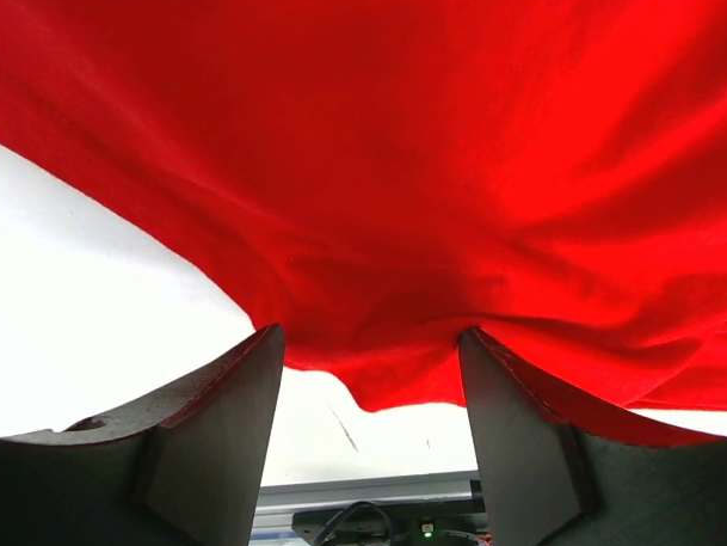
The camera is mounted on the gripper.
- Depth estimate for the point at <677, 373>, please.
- Around 17.2 centimeters.
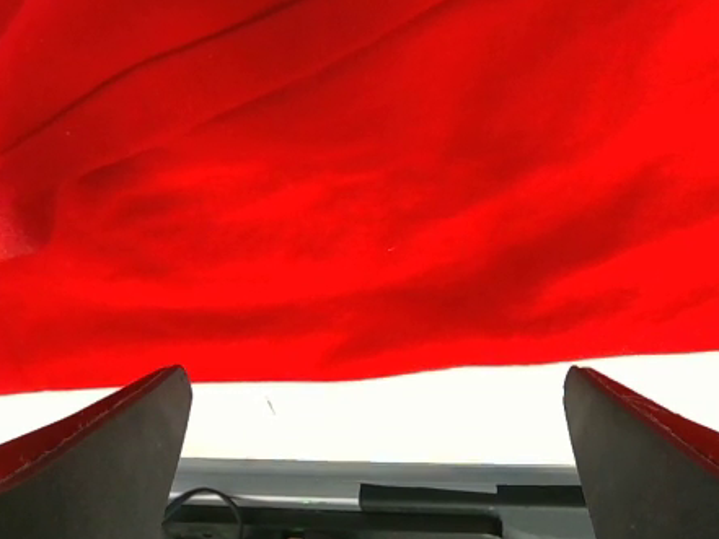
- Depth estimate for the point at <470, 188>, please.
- Around 14.1 centimeters.
